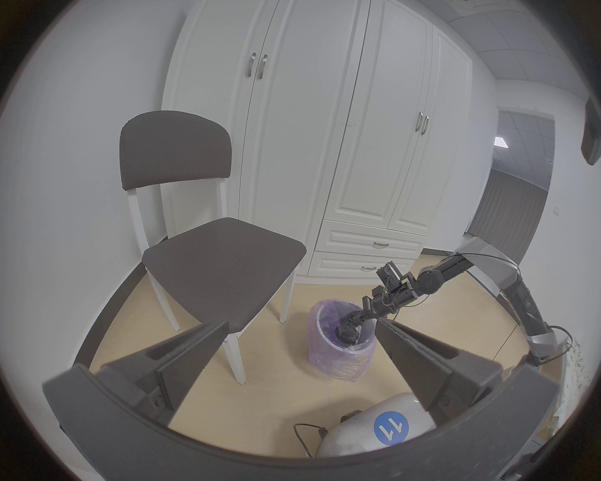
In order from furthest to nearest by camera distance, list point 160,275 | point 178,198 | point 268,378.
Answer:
1. point 178,198
2. point 268,378
3. point 160,275

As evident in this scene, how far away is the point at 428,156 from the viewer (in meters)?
0.673

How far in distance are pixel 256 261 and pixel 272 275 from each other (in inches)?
2.58

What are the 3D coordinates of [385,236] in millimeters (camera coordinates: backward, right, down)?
(-888, 501, -28)

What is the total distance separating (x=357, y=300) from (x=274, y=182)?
0.840 metres

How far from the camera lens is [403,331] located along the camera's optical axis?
0.068 m

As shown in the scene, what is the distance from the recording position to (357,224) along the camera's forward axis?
82.6 centimetres

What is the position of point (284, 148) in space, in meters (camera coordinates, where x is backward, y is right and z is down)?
(-0.606, -0.065, -0.377)

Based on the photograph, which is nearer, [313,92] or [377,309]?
[377,309]

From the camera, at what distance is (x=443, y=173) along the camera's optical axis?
72.9 cm

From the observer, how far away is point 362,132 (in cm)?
60.1

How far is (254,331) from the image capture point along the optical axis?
0.658 meters

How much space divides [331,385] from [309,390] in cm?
9.3

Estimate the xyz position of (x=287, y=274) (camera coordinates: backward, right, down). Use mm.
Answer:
(-411, -33, 86)

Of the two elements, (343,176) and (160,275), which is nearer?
(160,275)

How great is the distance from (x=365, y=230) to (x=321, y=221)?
25.5 centimetres

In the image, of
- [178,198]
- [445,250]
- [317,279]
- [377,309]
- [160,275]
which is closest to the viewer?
[160,275]

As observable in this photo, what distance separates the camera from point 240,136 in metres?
0.556

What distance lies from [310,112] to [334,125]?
0.373 ft

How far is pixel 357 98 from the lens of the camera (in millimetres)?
522

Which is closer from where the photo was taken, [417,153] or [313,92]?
[313,92]

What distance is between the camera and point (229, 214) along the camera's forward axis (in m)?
0.714

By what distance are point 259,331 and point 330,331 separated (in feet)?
1.087
